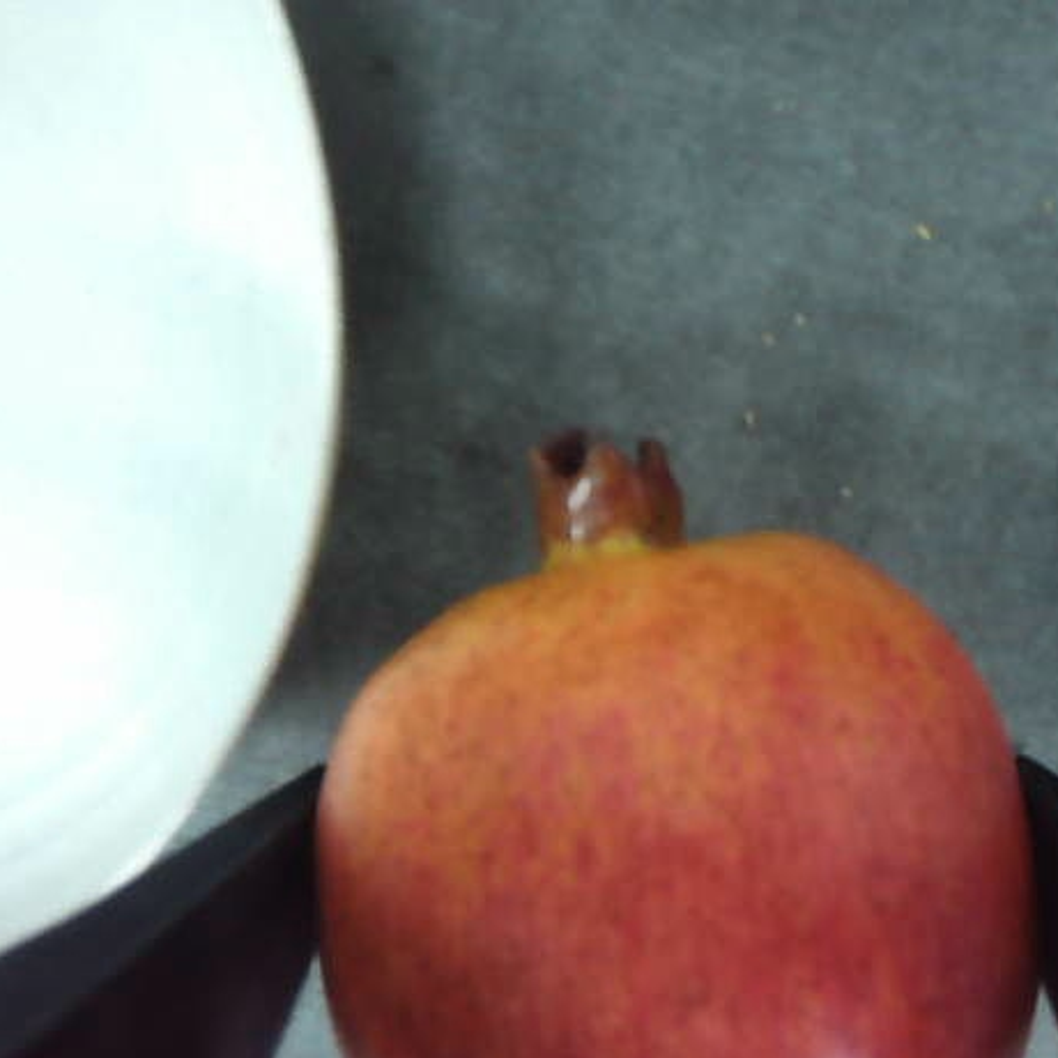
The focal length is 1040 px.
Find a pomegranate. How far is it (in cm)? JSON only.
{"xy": [675, 808], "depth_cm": 8.0}
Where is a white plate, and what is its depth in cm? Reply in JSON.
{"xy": [100, 461], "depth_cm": 14.2}
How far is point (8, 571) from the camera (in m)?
0.147
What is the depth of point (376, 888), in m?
0.086
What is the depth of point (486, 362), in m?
0.143
